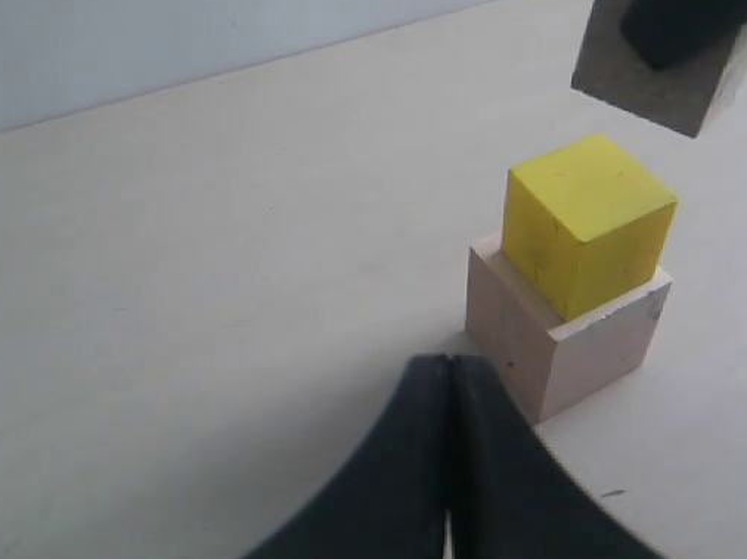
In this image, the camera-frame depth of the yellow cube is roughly 33.6 centimetres.
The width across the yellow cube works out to 8.7 centimetres.
